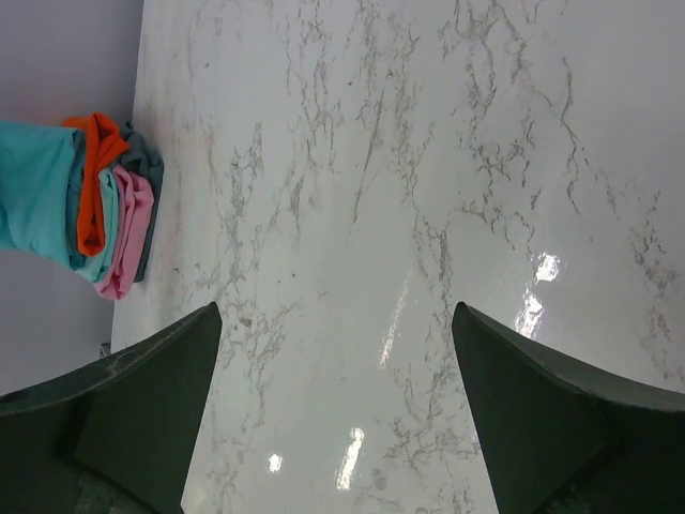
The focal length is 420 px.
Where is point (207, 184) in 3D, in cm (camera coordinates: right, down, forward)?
(-15.0, -8.2, 46.9)

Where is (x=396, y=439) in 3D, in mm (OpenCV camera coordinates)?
(35, 112, 258)

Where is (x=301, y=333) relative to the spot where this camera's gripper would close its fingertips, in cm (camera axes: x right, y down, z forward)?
(-2.9, 3.9, 18.4)

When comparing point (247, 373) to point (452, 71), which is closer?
point (452, 71)

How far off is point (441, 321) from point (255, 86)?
0.285m

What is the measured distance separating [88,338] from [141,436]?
2.954 feet

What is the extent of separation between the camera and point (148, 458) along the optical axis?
0.094 meters

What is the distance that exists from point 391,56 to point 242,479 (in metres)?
0.394

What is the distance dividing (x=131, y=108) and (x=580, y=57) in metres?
0.769

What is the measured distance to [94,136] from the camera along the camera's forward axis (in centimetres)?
54.5

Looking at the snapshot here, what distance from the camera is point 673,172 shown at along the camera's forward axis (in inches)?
6.11

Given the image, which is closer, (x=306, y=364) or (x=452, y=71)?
(x=452, y=71)

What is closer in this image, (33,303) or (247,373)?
(247,373)

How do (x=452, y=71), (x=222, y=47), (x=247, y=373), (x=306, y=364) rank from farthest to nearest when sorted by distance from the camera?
(x=222, y=47), (x=247, y=373), (x=306, y=364), (x=452, y=71)

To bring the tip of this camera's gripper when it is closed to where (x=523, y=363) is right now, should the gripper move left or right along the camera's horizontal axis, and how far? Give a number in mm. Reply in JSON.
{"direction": "right", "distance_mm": 43}

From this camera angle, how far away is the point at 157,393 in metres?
0.099

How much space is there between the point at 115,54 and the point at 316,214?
615 mm

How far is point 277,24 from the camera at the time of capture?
1.182 ft

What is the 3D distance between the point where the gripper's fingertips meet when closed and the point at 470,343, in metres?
0.047

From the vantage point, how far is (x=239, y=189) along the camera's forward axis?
1.353ft

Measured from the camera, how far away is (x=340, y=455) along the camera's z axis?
297 millimetres

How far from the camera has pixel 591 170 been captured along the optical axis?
0.176m

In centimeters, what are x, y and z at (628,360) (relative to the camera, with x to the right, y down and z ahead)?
(11.5, 4.1, 16.6)

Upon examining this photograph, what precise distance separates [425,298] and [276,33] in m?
0.270

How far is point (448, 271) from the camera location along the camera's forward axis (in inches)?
9.05

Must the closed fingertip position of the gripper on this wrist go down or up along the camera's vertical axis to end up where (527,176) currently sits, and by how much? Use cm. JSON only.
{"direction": "up", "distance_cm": 5.9}

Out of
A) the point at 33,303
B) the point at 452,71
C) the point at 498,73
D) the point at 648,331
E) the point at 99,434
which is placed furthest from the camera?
the point at 33,303
